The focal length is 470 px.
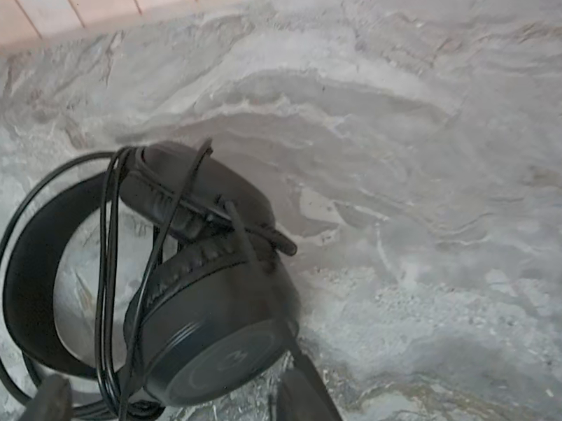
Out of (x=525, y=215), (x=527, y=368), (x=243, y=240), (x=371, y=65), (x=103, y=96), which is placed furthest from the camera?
(x=103, y=96)

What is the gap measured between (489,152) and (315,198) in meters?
0.116

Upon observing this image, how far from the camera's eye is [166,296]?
24.1 centimetres

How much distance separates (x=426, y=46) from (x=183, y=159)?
0.749 feet

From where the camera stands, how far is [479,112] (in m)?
0.363

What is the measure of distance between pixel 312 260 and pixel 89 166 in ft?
0.697

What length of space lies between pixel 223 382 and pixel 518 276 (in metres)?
0.179

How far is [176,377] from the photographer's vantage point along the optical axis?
0.250 meters

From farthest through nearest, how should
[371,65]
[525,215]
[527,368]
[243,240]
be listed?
[371,65] > [525,215] > [527,368] > [243,240]

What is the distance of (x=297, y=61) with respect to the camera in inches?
16.12

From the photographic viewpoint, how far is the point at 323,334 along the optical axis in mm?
320

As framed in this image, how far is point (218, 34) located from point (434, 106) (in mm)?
201

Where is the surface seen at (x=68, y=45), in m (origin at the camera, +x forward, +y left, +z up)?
(0.476, 0.239, 0.174)

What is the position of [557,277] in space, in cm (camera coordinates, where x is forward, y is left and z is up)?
(31.6, -14.8, -3.1)

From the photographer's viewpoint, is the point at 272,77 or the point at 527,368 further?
the point at 272,77

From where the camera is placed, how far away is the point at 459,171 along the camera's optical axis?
1.143ft

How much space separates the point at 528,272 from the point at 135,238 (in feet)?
0.842

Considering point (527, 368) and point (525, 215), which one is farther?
point (525, 215)

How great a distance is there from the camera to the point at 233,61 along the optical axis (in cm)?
42.3

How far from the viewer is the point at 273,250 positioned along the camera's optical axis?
268 millimetres

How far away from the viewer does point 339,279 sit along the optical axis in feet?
1.091

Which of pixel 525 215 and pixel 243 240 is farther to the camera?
pixel 525 215

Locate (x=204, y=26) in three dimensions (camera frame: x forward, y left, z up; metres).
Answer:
(0.447, 0.076, 0.172)
